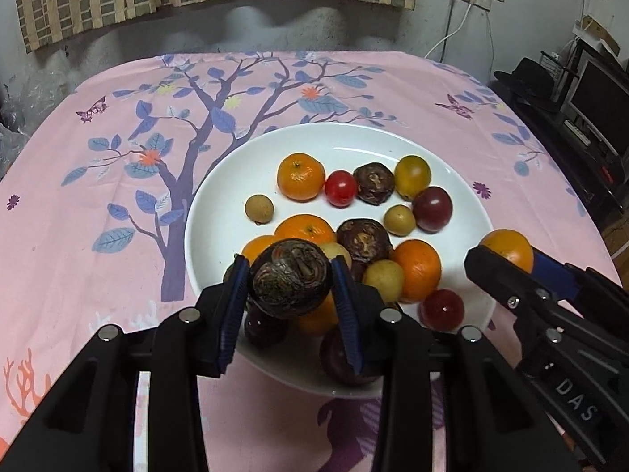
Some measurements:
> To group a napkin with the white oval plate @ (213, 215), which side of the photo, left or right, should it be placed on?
Left
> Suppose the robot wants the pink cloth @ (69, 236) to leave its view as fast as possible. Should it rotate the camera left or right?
Right
